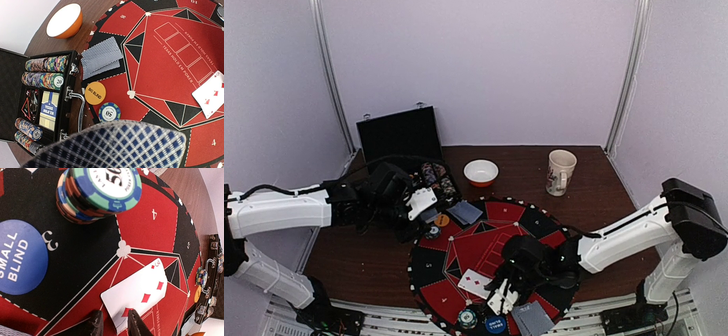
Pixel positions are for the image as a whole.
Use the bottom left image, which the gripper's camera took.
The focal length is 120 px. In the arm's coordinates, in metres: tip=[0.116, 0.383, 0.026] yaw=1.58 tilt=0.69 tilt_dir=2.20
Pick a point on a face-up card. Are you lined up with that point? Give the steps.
Face-up card: pixel (140, 295)
Where the gripper would land if lowered vertically: (110, 311)
Offset right in the picture: about 0.035 m
Offset up in the picture: about 0.007 m
Picture right, in the arm's axes = (cos(yaw), sin(yaw)) = (cos(1.58), sin(1.58)) = (-0.009, 1.000)
Picture up, in the arm's axes = (-sin(yaw), cos(yaw)) = (-1.000, -0.009)
Move = offset right * picture right + offset up * picture up = 0.035 * (-0.009, 1.000) + 0.007 * (-1.000, -0.009) = (-0.007, 0.035) m
Target = tip + move = (0.116, 0.383) + (-0.007, 0.035) = (0.109, 0.418) m
Distance to move = sqrt((-0.007)^2 + 0.035^2) = 0.036 m
Lined up (within 0.02 m)? 0.036 >= 0.02, so no
